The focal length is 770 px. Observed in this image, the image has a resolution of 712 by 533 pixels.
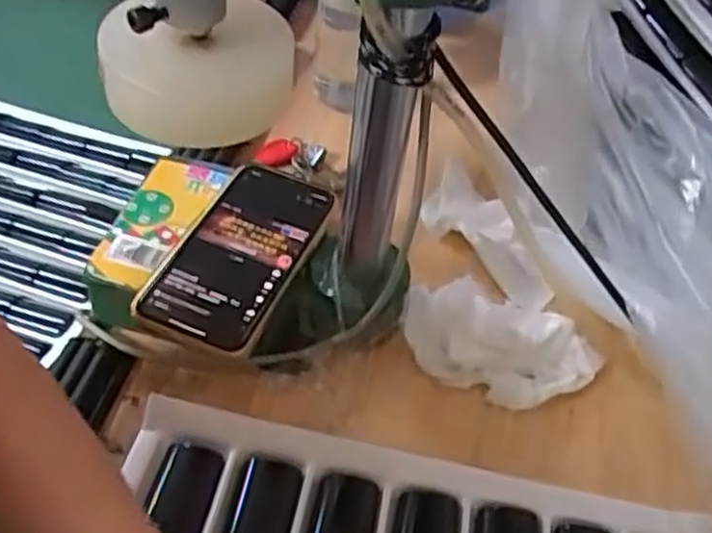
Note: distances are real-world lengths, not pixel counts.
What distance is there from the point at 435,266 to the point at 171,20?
11.53 inches

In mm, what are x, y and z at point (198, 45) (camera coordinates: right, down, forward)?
(-80, -113, 392)

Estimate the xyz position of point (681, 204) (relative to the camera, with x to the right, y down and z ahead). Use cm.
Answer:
(18.5, -3.5, 43.3)

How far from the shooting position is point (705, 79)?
0.438 m

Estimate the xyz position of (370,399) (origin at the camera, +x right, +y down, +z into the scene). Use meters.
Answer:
(0.009, 0.084, 0.481)

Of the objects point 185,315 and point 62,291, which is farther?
point 62,291

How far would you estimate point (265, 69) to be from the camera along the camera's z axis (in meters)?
0.408

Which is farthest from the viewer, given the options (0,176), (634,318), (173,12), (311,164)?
(0,176)

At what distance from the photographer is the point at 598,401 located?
493 mm

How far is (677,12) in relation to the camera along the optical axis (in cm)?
45.6

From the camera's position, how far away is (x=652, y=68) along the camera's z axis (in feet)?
1.513

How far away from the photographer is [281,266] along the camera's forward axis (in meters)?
0.481

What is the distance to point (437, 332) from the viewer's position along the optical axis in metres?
0.487

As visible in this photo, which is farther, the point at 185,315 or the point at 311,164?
the point at 311,164

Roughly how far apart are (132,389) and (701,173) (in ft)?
1.167

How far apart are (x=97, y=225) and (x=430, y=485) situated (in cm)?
54.1

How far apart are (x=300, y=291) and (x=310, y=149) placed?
18.2 centimetres

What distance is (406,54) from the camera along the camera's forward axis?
13.61 inches

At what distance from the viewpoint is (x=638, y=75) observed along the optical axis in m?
0.472

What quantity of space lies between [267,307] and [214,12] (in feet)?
0.568

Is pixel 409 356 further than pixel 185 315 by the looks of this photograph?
Yes

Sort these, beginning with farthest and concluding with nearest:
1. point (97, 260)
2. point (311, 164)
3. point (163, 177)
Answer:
point (311, 164) → point (163, 177) → point (97, 260)

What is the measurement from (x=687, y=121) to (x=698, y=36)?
5.0cm
